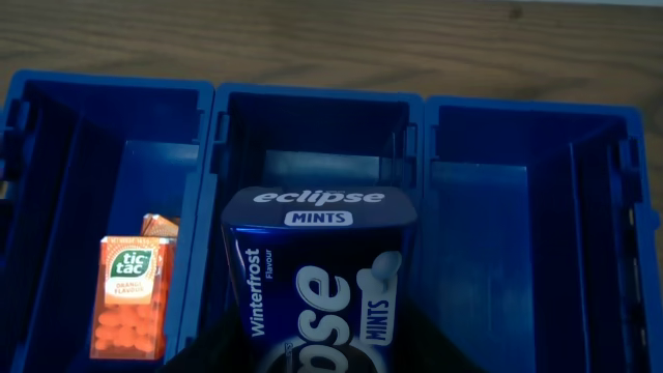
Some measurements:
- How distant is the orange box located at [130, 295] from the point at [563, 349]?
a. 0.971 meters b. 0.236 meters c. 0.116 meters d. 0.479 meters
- b. 0.236 meters
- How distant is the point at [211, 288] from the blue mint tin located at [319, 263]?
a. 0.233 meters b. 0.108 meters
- b. 0.108 meters
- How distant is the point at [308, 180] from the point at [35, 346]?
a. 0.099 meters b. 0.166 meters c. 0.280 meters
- b. 0.166 meters
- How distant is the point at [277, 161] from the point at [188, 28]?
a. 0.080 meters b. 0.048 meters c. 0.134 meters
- c. 0.134 meters
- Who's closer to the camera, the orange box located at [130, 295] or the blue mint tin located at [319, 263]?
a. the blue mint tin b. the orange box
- a. the blue mint tin
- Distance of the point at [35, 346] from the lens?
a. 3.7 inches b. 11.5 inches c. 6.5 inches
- c. 6.5 inches
